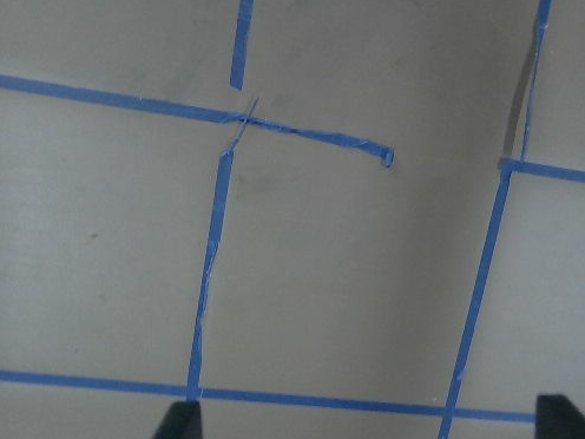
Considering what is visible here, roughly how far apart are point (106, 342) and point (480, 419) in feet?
1.150

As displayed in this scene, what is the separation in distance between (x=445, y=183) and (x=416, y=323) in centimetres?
12.9

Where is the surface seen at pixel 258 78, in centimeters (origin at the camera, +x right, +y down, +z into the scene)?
(-2.6, -11.0, 42.8)

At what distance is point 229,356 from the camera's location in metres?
0.481

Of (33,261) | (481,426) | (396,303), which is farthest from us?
(481,426)

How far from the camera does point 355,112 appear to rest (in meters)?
0.440

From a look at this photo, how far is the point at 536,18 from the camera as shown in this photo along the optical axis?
1.424 feet

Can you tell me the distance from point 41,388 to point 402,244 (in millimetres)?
328

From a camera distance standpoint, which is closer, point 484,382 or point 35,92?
point 35,92

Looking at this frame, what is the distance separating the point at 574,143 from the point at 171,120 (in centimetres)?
34.0

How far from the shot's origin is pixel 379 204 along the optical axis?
46.0 cm

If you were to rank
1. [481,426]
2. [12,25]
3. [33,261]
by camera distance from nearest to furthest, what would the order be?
[12,25], [33,261], [481,426]

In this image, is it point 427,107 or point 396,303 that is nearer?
point 427,107

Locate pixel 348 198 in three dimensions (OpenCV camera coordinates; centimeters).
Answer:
(4.7, -1.7, 45.7)

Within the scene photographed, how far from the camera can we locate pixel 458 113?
447 mm

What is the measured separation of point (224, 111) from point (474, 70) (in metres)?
0.206

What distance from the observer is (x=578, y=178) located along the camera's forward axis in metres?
0.469

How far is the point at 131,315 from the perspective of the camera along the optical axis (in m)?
0.465

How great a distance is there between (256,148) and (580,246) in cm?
30.5

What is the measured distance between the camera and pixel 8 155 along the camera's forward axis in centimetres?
42.7

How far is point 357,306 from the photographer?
0.480 metres

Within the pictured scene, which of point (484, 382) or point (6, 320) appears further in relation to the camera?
point (484, 382)

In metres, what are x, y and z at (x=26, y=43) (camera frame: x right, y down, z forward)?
(-0.194, -0.129, 0.409)
